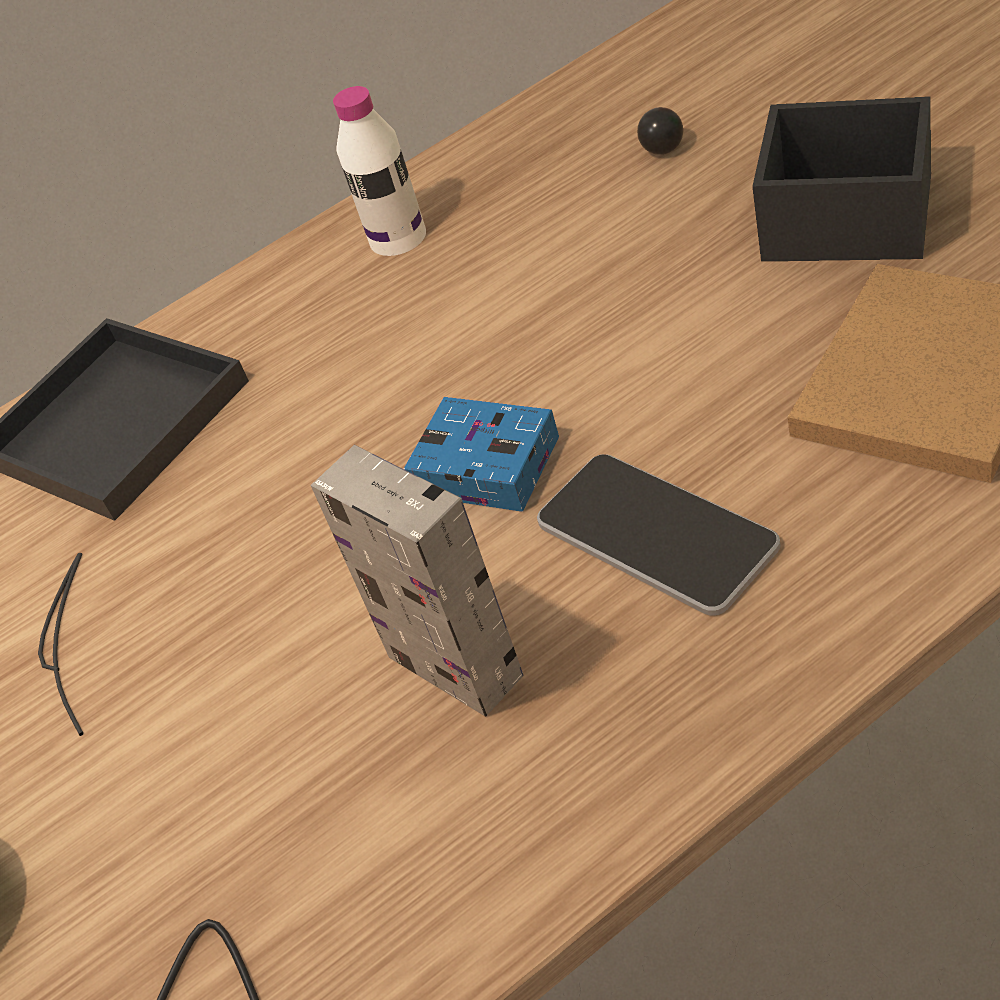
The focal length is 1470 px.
How far is the tray at [114, 416] from where the picture was taken in inches? Just the number. -> 47.2
How far is the phone at [660, 533] from where the picture was taken in inches? Just the number. -> 38.5
How far is the surface at [69, 623] from where the picture was taken in inches? Just the number. -> 41.5
How far is the ball at [660, 130] from where the picture was taken in inches? Just the number. -> 49.4
How far is the surface at [660, 125] from where the picture was taken in inches? Just the number. -> 49.4
